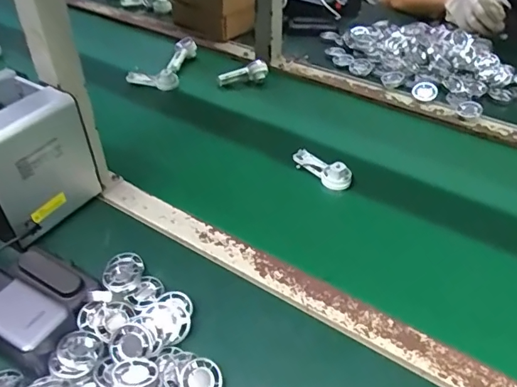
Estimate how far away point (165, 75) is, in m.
0.907
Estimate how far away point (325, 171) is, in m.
0.667
